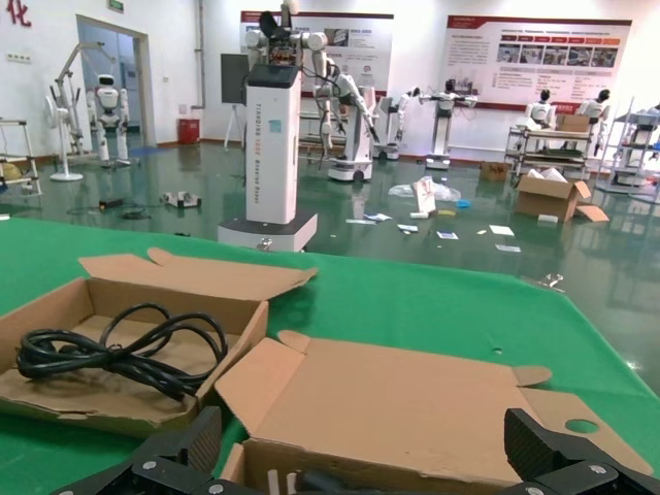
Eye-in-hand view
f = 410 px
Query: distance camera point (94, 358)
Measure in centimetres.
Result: Roughly 38.6 cm
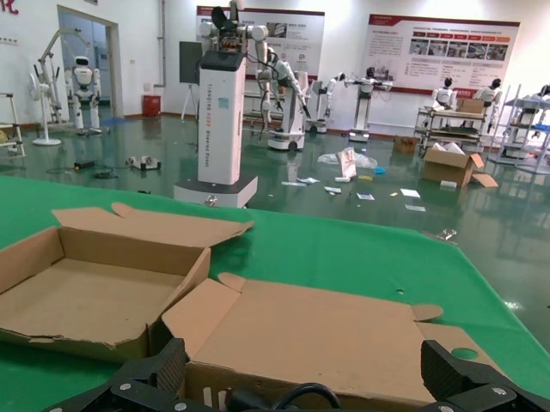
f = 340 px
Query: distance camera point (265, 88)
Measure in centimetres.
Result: Roughly 442.7 cm
